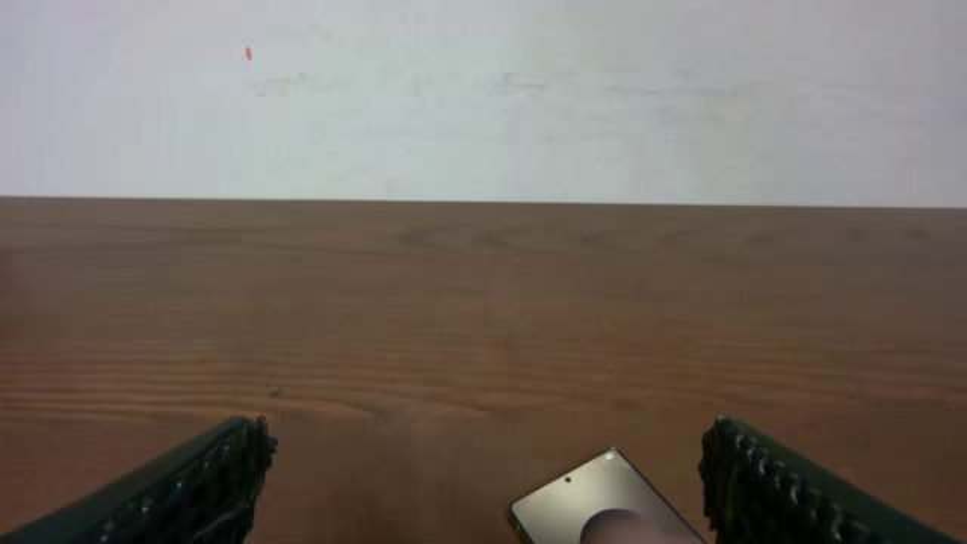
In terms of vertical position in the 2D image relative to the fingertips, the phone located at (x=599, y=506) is further down.
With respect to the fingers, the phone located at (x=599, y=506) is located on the right.
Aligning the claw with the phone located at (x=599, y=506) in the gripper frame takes 2.3 inches right and 5.9 inches down.
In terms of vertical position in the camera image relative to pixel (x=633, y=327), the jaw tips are further down.
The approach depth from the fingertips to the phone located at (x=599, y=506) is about 4.1 inches.
